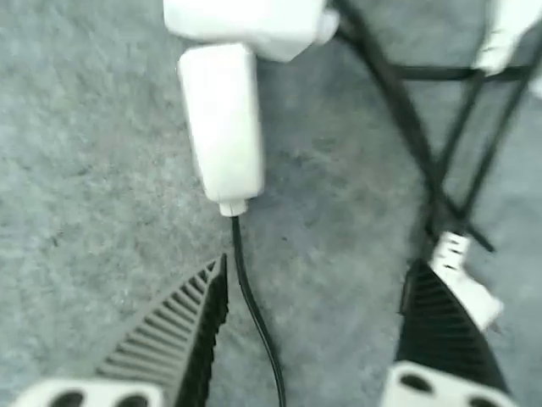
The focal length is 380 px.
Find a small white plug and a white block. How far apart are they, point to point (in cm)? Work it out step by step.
Small white plug: at (461, 276), depth: about 17.5 cm
White block: at (246, 22), depth: about 12.5 cm
Offset across the image: about 13.3 cm
Depth offset = 17.5 - 12.5 = 5.0 cm
Total distance = sqrt(offset across the image^2 + depth offset^2) = sqrt(13.3^2 + 5.0^2) = 14.2 cm
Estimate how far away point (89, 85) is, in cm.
14.1
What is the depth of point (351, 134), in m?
0.160
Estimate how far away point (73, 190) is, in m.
0.147
